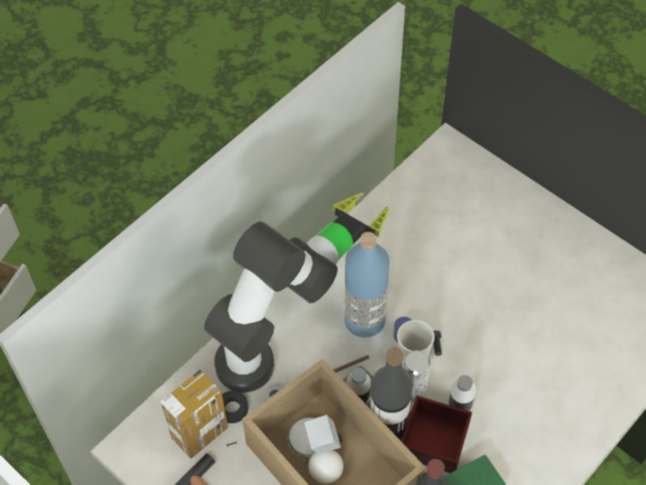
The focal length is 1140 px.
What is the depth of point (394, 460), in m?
2.197
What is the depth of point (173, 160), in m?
3.735
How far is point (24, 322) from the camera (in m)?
2.125
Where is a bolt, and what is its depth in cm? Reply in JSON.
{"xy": [437, 343], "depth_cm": 237.1}
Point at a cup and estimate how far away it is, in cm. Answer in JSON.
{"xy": [415, 337], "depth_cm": 234.1}
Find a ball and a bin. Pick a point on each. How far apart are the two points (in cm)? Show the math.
Ball: at (325, 466), depth ≈ 216.4 cm
Bin: at (436, 432), depth ≈ 227.7 cm
Offset in the image plane ≈ 22.7 cm
Depth offset = 227.7 - 216.4 = 11.3 cm
Total distance = √(offset in the image plane² + depth offset²) = √(22.7² + 11.3²) = 25.4 cm
